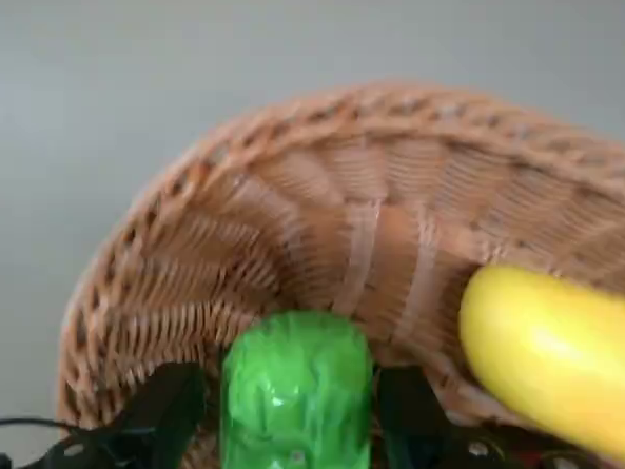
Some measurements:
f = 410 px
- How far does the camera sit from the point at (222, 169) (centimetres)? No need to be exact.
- 15 centimetres
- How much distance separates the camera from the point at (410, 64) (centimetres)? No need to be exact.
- 21 centimetres
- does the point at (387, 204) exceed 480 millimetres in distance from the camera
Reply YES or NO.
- NO
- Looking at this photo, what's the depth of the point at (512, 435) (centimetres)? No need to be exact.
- 18 centimetres
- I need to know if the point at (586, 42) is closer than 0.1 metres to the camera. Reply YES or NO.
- NO
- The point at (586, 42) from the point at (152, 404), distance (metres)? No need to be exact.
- 0.25 metres
